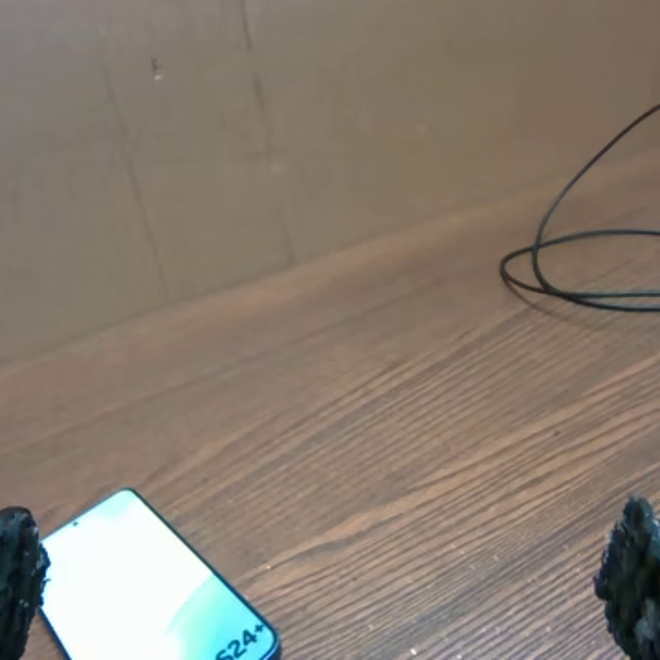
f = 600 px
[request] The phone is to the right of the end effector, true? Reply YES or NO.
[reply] NO.
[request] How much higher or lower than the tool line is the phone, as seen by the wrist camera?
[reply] 17.9 centimetres down relative to the gripper axis.
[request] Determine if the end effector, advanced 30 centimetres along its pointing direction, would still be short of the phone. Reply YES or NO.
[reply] NO.
